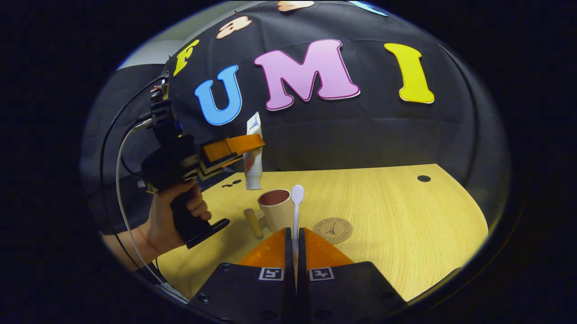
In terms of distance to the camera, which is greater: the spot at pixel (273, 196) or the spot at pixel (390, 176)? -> spot at pixel (390, 176)
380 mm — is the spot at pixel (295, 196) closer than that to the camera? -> Yes
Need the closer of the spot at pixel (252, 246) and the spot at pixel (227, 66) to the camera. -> spot at pixel (252, 246)
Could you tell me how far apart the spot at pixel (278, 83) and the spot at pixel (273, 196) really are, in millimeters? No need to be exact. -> 452
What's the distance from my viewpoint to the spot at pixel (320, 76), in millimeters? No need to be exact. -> 402
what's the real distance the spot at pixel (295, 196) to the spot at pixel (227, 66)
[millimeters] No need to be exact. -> 699
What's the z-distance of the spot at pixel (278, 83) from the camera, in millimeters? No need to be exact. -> 458
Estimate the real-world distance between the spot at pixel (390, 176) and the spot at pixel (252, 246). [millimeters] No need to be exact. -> 472
